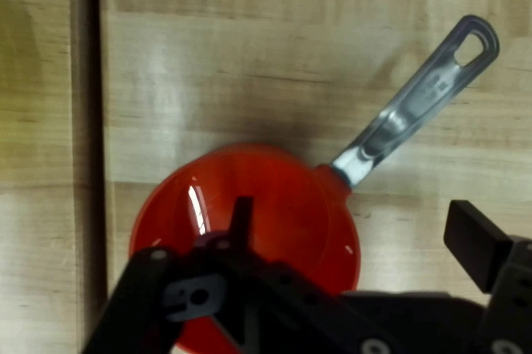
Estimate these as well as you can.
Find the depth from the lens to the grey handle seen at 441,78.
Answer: 13.6 cm
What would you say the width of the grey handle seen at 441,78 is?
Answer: 1.6 cm
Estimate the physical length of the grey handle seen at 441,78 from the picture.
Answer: 8.0 cm
